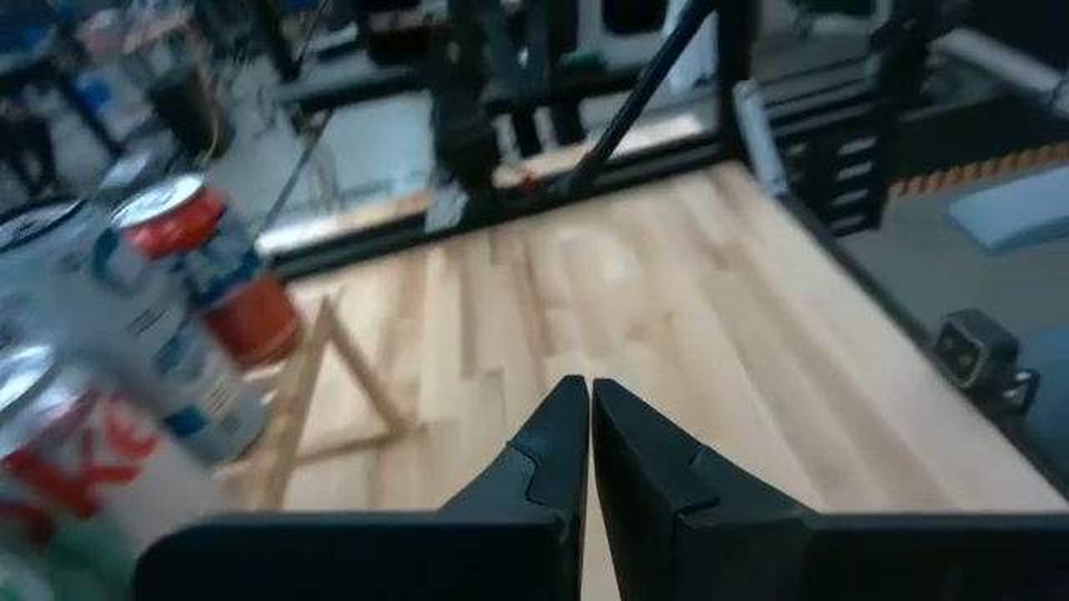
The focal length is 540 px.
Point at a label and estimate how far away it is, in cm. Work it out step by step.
Location: (217, 267)
Edges: (184, 284), (249, 237)
Apparent size = √((249 - 184)² + (284 - 237)²) = 80 px
Actual size ≈ 4.6 cm
Depth = focal length × actual size / apparent size = 540 × 4.6 / 80 = 31.1 cm
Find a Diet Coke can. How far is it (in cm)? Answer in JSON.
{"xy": [106, 486], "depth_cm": 21.0}
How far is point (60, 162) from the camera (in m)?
3.678
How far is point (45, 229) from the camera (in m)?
0.221
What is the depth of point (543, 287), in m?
0.638
